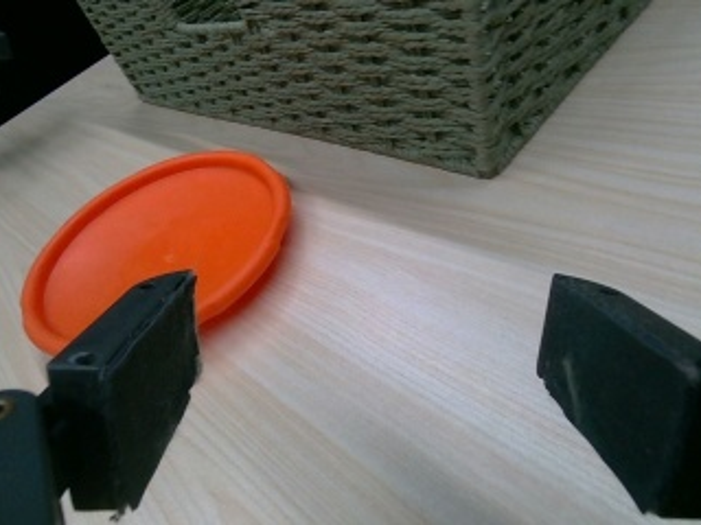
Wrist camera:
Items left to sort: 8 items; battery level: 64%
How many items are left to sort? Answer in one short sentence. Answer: There are 8 items left to sort.
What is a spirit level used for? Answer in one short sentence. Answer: A spirit level is used to check whether a surface is perfectly horizontal or vertical.
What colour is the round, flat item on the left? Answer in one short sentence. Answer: The round, flat item is orange.
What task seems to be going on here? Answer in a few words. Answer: Possibly tidying items on a table
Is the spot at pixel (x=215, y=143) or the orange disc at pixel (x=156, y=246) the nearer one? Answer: The orange disc at pixel (x=156, y=246).
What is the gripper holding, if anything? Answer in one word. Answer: Nothing
